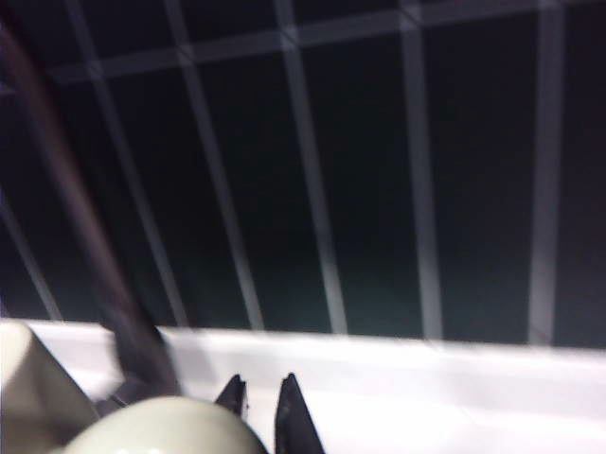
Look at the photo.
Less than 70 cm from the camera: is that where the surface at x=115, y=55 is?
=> yep
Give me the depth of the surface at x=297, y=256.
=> ~35.3 cm
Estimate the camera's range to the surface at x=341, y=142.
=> ~30.2 cm
